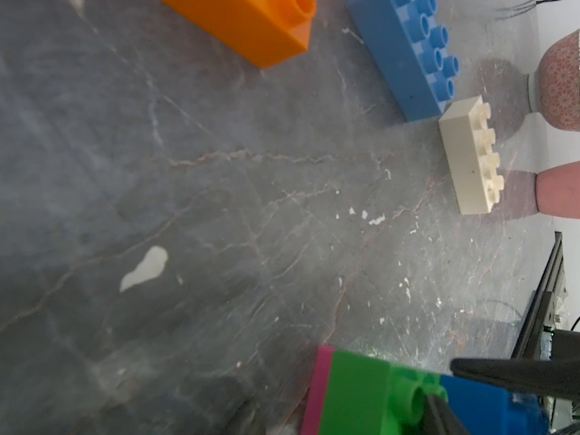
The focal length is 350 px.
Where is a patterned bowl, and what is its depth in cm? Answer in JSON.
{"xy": [559, 79], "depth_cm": 41.3}
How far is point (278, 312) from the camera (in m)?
0.109
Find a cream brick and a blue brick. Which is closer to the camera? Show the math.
Cream brick: pixel (472, 155), depth ≈ 21.5 cm
Blue brick: pixel (493, 423), depth ≈ 9.6 cm
Compare the depths: 9.6 < 21.5
Answer: blue brick
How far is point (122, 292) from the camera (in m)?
0.075
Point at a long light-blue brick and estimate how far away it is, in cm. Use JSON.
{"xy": [406, 36], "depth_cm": 14.7}
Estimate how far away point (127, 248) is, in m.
0.076
